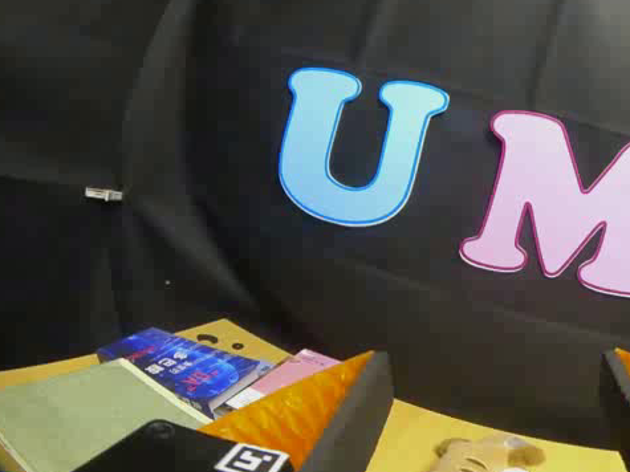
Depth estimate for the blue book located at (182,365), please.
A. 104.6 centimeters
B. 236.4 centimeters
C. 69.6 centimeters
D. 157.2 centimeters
C
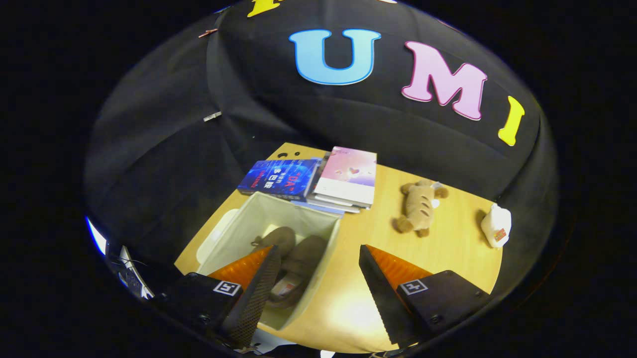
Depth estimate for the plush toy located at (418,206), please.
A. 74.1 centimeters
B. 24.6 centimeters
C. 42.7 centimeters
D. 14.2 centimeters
C
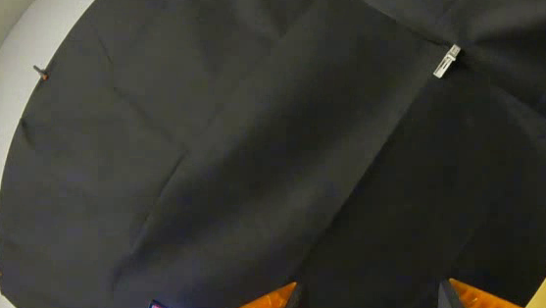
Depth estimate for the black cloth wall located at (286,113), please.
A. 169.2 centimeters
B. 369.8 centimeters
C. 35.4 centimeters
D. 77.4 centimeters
D
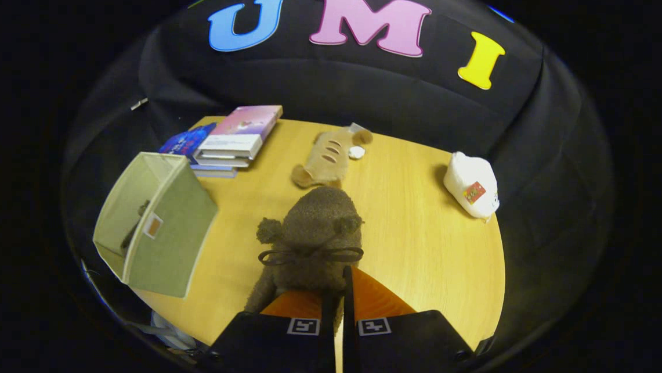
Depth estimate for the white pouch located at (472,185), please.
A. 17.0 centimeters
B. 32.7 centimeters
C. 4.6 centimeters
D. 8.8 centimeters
B
